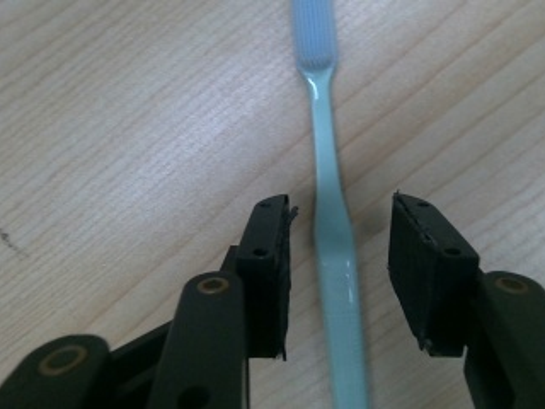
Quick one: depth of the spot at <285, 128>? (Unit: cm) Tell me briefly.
The camera is separated from the spot at <285, 128> by 11.6 cm.

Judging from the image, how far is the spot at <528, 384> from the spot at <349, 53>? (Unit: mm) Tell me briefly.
Straight-line distance, the spot at <528, 384> to the spot at <349, 53>: 94 mm.

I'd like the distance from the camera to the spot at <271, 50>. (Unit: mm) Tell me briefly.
The depth of the spot at <271, 50> is 112 mm.

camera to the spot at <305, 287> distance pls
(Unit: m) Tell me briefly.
From the lens, the spot at <305, 287> is about 0.126 m away.

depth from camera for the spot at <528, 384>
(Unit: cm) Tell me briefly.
The z-distance from the camera to the spot at <528, 384> is 4.8 cm.

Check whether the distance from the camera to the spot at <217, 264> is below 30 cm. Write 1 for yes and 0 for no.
1

